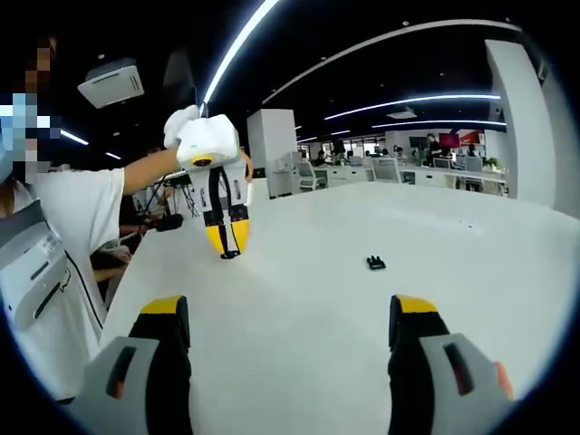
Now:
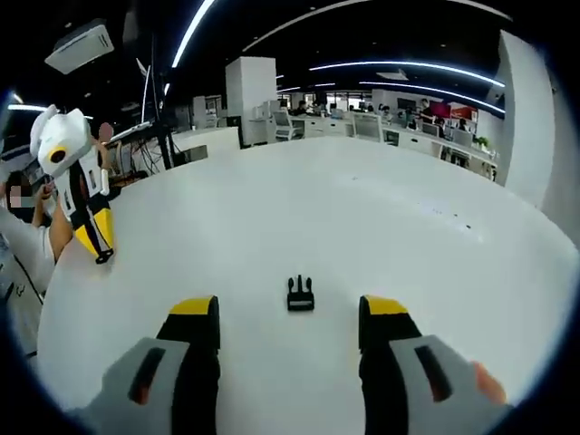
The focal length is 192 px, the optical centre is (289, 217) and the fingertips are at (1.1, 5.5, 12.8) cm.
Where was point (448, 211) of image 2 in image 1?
[465, 225]
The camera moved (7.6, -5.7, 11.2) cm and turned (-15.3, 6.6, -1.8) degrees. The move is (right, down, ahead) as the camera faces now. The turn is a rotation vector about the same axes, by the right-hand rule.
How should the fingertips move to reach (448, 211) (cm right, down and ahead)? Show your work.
Same point in image 1: (465, 225)
Lens distortion: too large to triangulate
Depth: about 22.8 cm
Right of the camera: about 25.3 cm
Down from the camera: about -0.9 cm
From the fingertips = (right, down, depth) - fingertips = (25.3, -0.9, 22.8) - (1.1, 5.5, 12.8) = (24.2, -6.4, 10.0) cm
Between the fingers? no
